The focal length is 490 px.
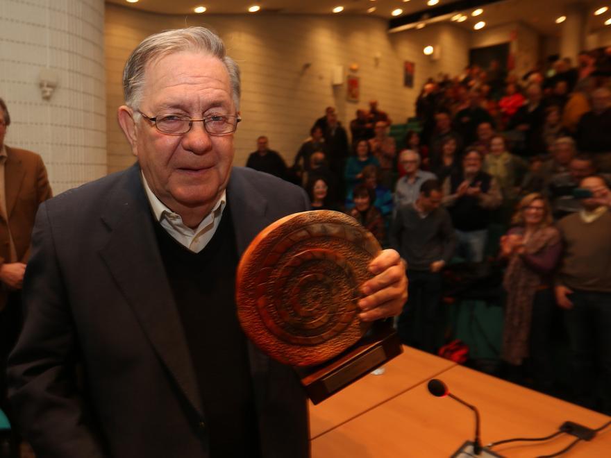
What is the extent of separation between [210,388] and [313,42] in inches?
374

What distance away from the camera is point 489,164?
16.4 feet

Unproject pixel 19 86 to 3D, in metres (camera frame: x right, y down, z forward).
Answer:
(-2.03, -1.01, 3.48)

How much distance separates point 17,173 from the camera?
248 cm

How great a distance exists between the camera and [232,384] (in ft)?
3.51

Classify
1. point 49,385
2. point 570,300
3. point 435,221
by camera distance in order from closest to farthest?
point 49,385 < point 570,300 < point 435,221

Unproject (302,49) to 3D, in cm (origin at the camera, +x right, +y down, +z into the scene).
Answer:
(-6, -347, 949)

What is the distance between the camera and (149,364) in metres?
0.96

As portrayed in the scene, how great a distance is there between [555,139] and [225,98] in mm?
5291

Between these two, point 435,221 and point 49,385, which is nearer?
point 49,385

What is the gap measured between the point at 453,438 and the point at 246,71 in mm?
7957

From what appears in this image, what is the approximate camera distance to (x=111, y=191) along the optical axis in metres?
1.08

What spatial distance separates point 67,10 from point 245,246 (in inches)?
139

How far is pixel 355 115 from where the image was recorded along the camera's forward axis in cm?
1066

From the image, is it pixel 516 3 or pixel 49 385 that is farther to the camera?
pixel 516 3

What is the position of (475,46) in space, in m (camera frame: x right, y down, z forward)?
(4.42, -4.74, 12.77)

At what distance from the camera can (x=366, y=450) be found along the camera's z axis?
1464 mm

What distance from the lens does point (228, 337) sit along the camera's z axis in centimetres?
108

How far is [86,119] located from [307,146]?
389 cm

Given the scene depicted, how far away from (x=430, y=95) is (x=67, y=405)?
822 centimetres

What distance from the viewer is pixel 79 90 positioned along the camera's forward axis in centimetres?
391

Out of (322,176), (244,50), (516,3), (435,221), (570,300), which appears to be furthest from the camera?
(516,3)

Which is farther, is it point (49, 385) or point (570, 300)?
point (570, 300)
